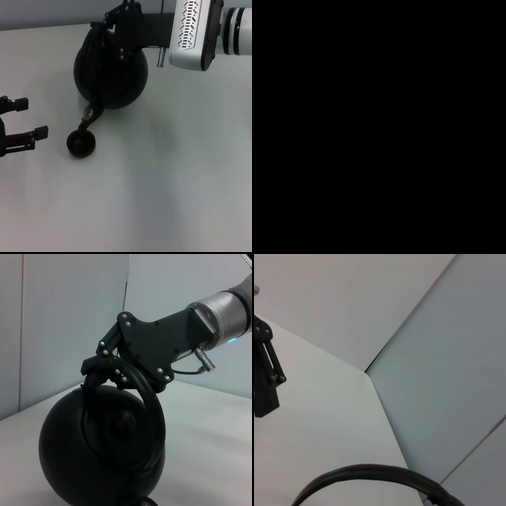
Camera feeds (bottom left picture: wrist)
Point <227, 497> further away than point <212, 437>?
No.
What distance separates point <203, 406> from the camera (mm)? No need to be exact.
Approx. 723 millimeters.
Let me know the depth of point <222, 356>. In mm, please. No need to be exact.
Approx. 821 millimeters.
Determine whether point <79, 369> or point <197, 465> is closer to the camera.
Point <197, 465>.
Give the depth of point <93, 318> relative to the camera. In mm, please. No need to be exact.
Approx. 744 millimeters.
